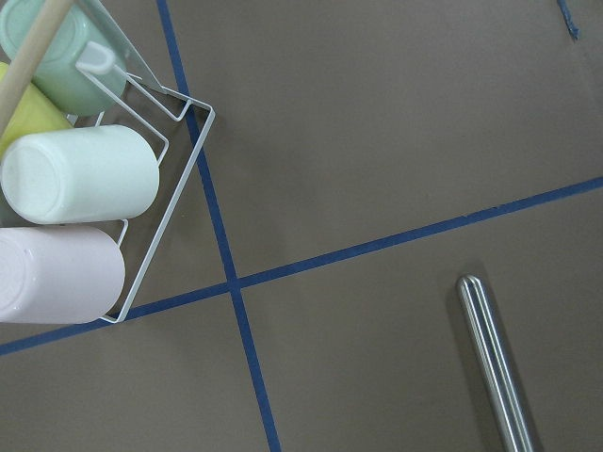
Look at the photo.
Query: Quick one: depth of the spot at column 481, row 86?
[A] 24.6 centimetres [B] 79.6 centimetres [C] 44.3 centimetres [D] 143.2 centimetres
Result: C
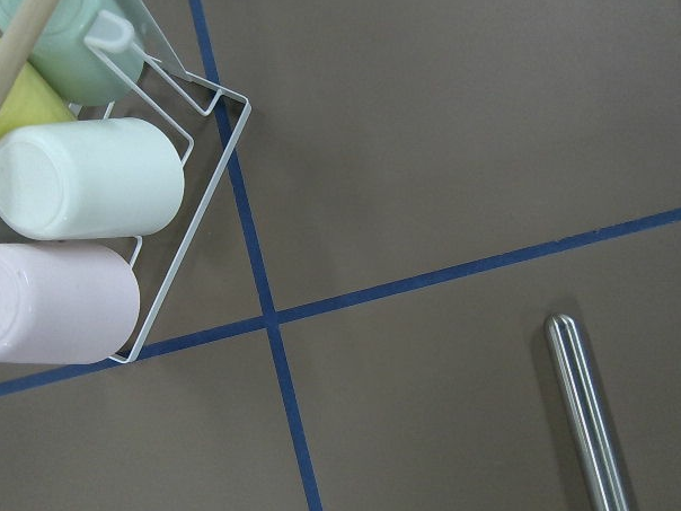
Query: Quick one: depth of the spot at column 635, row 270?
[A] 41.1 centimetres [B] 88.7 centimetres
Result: A
